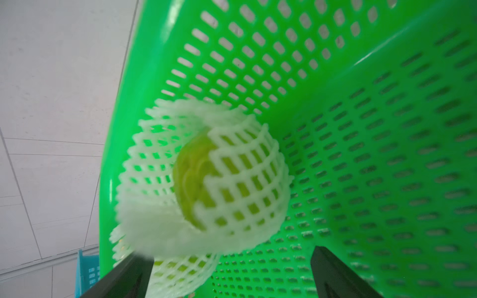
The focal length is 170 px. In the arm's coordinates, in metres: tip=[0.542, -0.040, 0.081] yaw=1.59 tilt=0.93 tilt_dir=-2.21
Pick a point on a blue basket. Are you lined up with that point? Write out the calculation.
Blue basket: at (88, 262)
Spot straight below the gripper: (283, 229)
Gap right in the image ≈ -0.394 m
Gap up in the image ≈ -0.142 m
Image right, in the arm's axes = (cos(yaw), sin(yaw)) = (cos(1.59), sin(1.59)) = (-0.019, 1.000)
Image up, in the arm's axes = (-sin(yaw), cos(yaw)) = (-1.000, -0.019)
Move = gap right × image right + gap up × image up = -0.394 × (-0.019, 1.000) + (-0.142) × (-1.000, -0.019) = (0.149, -0.391) m
Goal = tip + move = (0.542, -0.040) + (0.149, -0.391) = (0.691, -0.431) m
Distance to move = √(0.149² + (-0.391)²) = 0.418 m
Lined up (within 0.02 m)? 0.418 ≥ 0.02, so no
